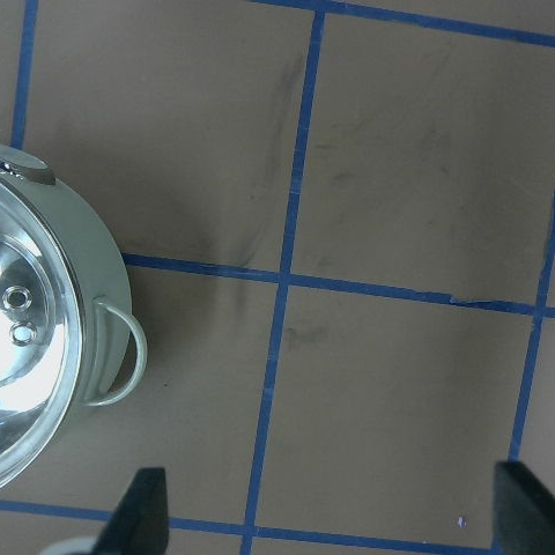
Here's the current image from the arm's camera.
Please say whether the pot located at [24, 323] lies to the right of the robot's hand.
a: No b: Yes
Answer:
a
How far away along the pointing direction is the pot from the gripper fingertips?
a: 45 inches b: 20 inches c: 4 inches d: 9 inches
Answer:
d
